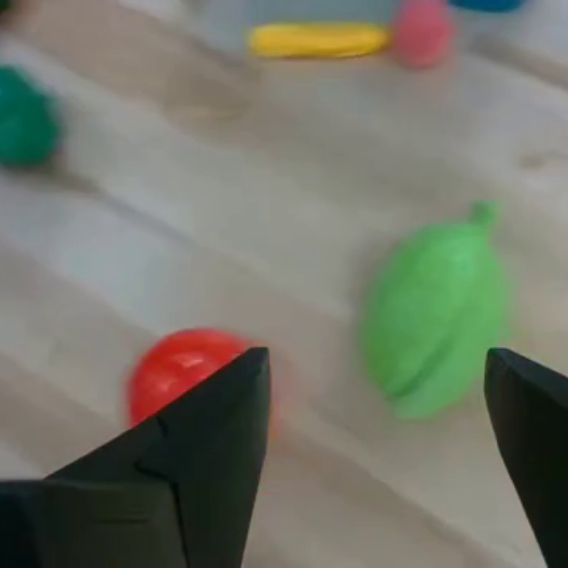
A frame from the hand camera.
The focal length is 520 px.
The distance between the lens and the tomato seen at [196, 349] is 19 cm.
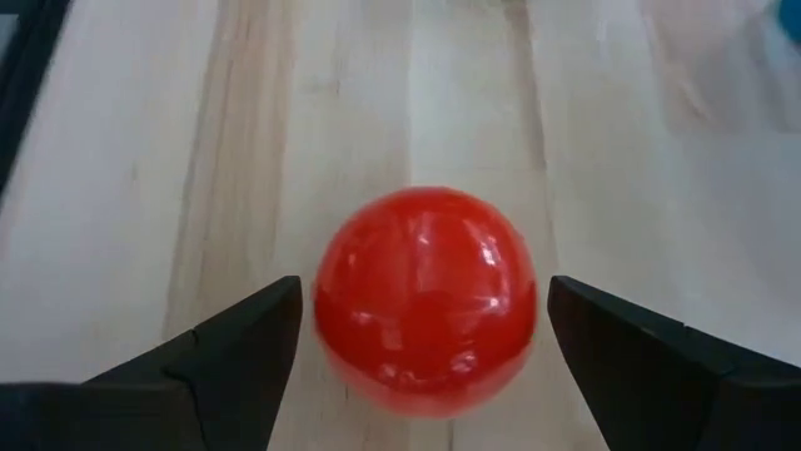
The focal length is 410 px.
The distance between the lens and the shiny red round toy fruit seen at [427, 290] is 9 cm.
